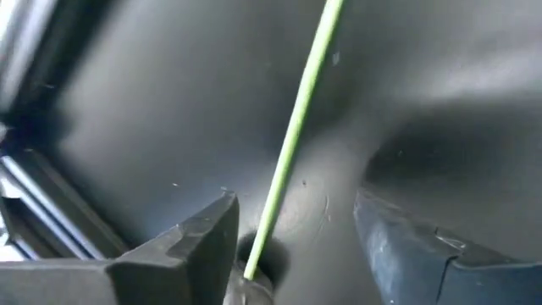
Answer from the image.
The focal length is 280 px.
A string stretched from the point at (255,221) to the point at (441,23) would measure 119 millimetres.
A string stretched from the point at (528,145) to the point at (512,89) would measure 22 millimetres.
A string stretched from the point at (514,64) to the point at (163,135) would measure 152 millimetres.
